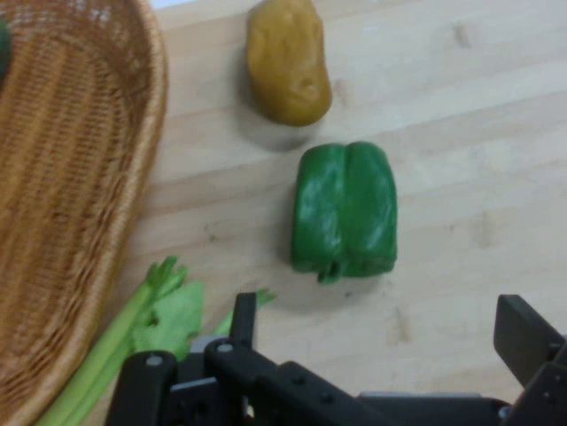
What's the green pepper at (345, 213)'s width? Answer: 5.7 cm
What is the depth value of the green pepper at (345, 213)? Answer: 30.3 cm
